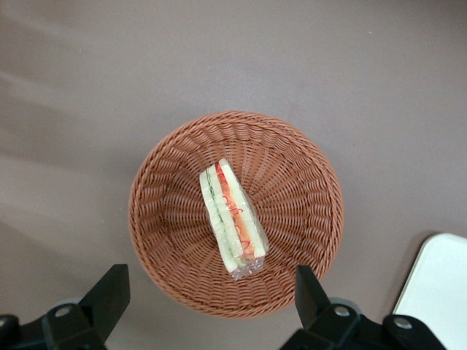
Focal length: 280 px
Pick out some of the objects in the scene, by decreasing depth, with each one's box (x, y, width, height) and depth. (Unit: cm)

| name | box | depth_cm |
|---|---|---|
| white tray | [394, 233, 73, 117] | 45.6 |
| brown wicker basket | [129, 111, 214, 207] | 42.0 |
| wrapped sandwich | [199, 159, 70, 120] | 32.2 |

